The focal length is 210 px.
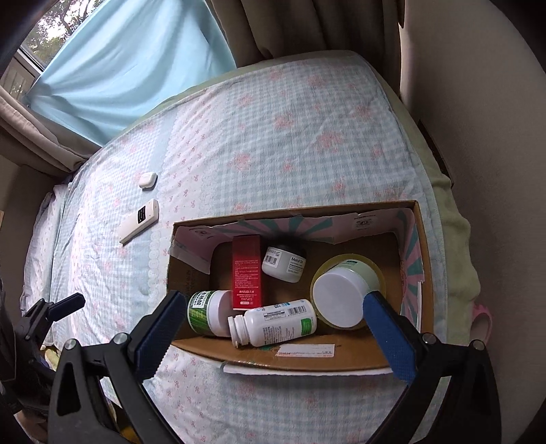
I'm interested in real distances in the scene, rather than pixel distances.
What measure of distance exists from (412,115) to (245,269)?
738mm

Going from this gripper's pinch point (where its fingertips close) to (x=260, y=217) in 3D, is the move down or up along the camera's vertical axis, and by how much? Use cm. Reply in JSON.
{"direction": "up", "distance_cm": 5.5}

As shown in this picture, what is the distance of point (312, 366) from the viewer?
175 millimetres

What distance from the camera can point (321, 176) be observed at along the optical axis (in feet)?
1.082

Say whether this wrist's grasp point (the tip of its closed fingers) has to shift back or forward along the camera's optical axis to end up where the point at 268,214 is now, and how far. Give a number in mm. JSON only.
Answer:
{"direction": "forward", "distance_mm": 107}

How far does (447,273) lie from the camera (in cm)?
22.7

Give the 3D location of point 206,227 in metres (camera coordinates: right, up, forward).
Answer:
(-0.090, 0.007, 0.274)

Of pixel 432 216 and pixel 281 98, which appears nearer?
pixel 432 216

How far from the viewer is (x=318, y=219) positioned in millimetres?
226

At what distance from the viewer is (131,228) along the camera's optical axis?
1.413 feet

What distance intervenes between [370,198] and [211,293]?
272 mm

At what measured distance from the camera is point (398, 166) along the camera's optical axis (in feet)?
0.950

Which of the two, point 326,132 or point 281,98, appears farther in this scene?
point 281,98

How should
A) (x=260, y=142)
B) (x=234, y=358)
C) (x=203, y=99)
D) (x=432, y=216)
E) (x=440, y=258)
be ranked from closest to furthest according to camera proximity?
1. (x=234, y=358)
2. (x=440, y=258)
3. (x=432, y=216)
4. (x=260, y=142)
5. (x=203, y=99)

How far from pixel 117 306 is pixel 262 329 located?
0.435m

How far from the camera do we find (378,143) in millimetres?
315

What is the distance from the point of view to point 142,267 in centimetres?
40.6

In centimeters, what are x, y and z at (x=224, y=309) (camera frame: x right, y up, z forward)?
(-6.5, -10.2, 25.8)

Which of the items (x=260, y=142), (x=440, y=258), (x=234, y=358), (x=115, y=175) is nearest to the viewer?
(x=234, y=358)

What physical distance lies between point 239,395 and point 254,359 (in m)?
0.144

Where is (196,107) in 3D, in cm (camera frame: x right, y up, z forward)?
(-22.6, 36.8, 50.3)

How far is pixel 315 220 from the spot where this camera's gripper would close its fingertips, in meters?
0.121

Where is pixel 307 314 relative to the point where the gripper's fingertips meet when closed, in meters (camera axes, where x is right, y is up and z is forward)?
(0.041, -0.063, 0.110)

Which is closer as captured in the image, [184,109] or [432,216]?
[432,216]

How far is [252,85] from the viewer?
46.2 centimetres

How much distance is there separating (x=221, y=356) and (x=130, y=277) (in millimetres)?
353

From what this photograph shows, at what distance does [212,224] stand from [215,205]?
0.404 ft
